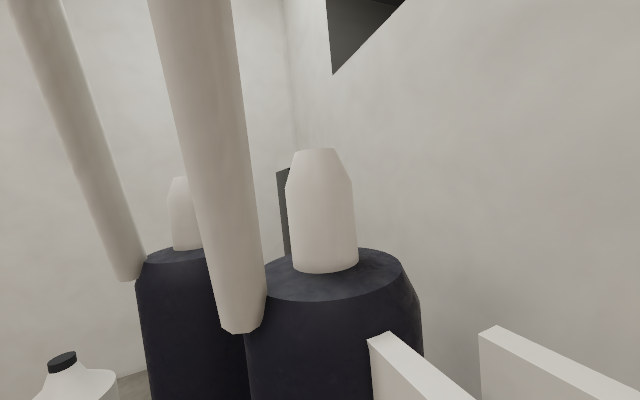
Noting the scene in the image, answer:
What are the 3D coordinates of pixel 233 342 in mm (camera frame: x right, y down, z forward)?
(-370, 609, 1040)

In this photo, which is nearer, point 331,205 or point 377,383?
point 377,383

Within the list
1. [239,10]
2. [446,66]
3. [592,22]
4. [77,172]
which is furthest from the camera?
[239,10]

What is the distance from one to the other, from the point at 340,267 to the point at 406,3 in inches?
56.26

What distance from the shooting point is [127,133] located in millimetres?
2492

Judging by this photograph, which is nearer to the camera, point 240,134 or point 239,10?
point 240,134

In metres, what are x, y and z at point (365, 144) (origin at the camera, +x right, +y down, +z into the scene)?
(0.332, -0.404, 1.773)

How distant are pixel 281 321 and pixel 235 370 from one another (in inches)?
29.02

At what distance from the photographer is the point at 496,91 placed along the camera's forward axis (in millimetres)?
936

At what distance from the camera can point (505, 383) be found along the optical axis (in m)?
0.452

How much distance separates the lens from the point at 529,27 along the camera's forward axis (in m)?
0.821

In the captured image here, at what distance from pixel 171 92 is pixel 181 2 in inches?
4.74

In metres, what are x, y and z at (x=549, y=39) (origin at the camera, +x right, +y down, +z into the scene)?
(0.733, -0.513, 0.778)

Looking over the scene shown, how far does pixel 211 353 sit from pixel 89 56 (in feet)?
9.950

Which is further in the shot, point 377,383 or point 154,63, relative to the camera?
point 154,63

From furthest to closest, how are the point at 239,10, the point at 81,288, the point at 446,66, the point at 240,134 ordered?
the point at 239,10 > the point at 81,288 > the point at 446,66 > the point at 240,134

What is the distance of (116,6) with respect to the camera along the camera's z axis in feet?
7.990

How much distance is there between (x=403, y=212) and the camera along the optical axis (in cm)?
148.9

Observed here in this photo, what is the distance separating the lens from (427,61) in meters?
1.206

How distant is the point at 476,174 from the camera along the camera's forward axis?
1.046 metres

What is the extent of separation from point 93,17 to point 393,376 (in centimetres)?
368.4

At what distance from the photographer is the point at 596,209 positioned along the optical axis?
2.379 feet

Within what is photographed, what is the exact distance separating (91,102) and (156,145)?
80.75 inches
